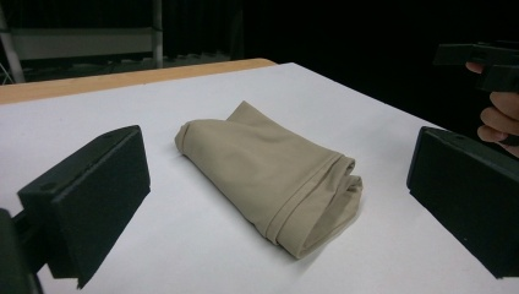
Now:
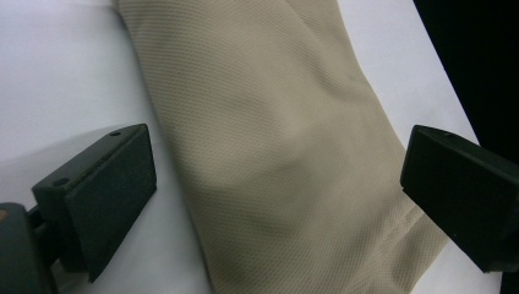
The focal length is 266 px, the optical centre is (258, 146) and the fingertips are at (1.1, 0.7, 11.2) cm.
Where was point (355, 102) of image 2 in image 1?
[286, 140]
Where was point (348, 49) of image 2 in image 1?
[275, 125]
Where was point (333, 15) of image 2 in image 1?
[262, 117]
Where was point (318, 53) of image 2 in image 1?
[257, 131]
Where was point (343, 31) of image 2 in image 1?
[270, 120]
